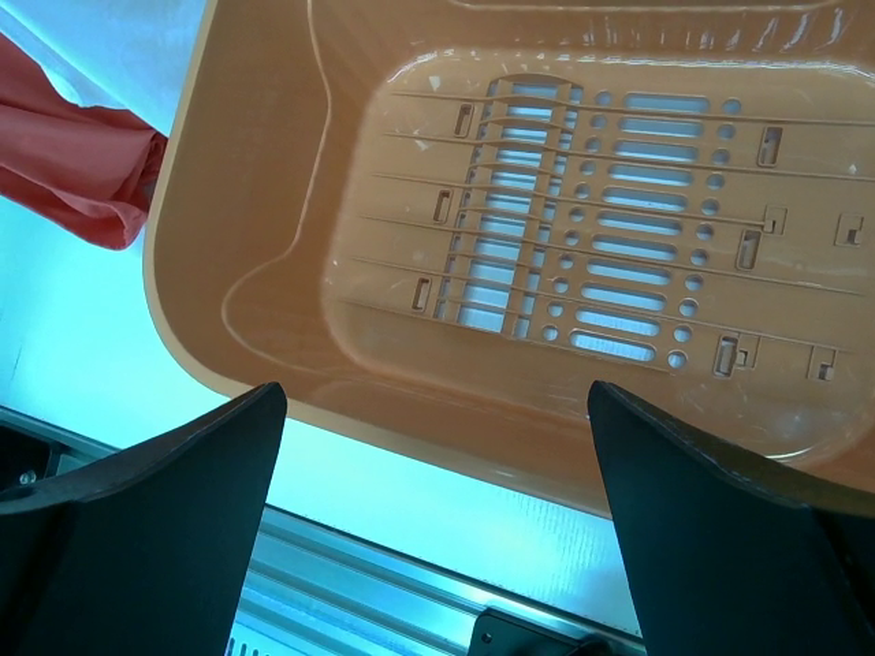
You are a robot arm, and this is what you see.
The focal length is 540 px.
Suppose the image is mirrored so that its top and bottom trade places. Is the white garment at pixel (111, 53) then on the right or left side?
left

Does hugging the left side of the frame give more or less clearance from the white garment at pixel (111, 53) than hugging the right side?
less

